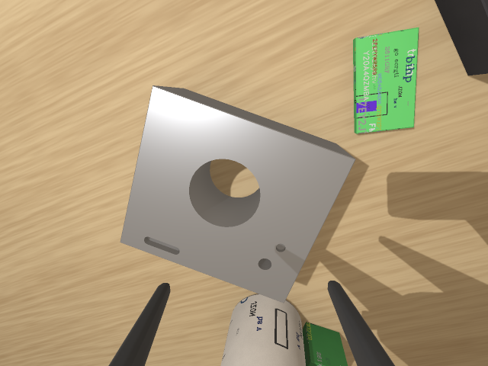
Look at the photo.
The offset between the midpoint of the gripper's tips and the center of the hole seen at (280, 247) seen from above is 4.2 cm.
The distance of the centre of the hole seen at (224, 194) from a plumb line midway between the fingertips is 2.7 cm.
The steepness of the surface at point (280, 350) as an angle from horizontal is 90°.
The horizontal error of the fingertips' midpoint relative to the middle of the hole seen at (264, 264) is 5.4 cm.
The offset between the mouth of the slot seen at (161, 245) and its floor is 0.6 cm.
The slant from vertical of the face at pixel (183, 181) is 90°.
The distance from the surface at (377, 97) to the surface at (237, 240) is 14.9 cm.
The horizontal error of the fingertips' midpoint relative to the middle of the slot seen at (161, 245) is 8.8 cm.
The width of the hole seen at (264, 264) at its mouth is 1.0 cm.
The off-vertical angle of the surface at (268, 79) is 90°.
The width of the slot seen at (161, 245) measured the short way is 0.7 cm.
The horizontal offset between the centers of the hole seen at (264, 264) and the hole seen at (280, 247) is 1.8 cm.
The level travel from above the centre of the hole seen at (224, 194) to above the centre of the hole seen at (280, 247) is 5.6 cm.
